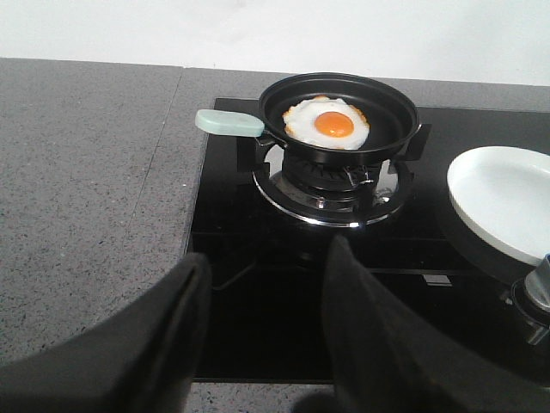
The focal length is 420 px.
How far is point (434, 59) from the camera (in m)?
0.690
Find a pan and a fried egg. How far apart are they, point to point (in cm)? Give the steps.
Pan: at (390, 112), depth ≈ 46.4 cm
Fried egg: at (321, 120), depth ≈ 43.4 cm
Offset in the image plane ≈ 8.0 cm
Depth offset = 46.4 - 43.4 = 3.0 cm
Total distance = sqrt(offset in the image plane^2 + depth offset^2) = sqrt(8.0^2 + 3.0^2) = 8.5 cm
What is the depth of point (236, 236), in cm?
40.8
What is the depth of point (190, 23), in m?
0.647
